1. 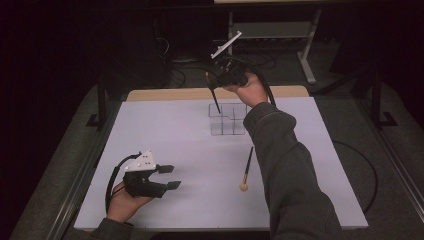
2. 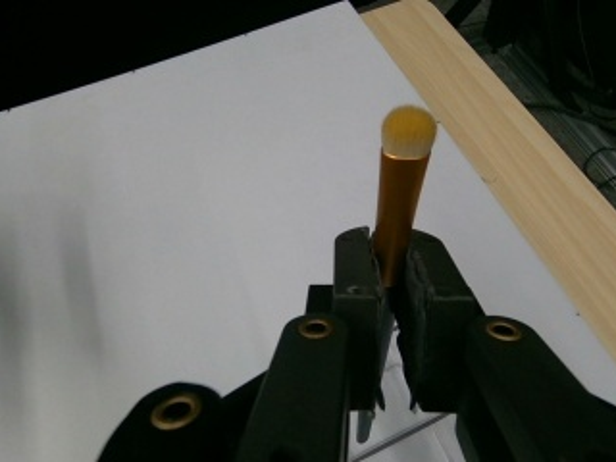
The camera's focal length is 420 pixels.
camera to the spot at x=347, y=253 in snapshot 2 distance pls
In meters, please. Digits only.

0.095

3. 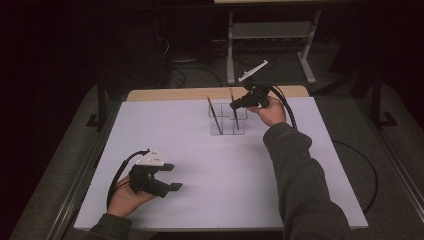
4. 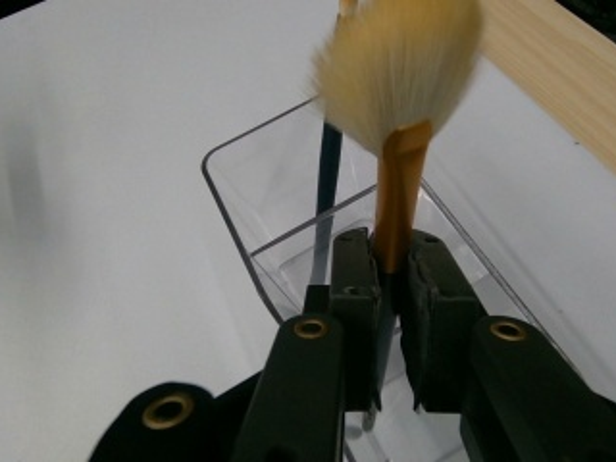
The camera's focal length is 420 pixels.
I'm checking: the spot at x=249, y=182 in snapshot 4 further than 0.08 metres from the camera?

yes

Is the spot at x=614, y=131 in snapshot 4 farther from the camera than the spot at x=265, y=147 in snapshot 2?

no

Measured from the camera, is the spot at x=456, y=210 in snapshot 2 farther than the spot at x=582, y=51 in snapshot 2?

no

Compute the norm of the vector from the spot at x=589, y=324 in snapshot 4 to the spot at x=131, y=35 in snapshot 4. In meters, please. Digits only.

0.411

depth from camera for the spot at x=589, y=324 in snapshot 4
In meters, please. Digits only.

0.192

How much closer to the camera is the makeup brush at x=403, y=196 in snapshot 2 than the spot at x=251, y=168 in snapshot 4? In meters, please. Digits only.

0.081

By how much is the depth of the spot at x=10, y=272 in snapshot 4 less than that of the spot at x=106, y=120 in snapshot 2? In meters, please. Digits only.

0.129

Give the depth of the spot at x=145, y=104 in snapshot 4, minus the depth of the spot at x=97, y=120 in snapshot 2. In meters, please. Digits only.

-0.082

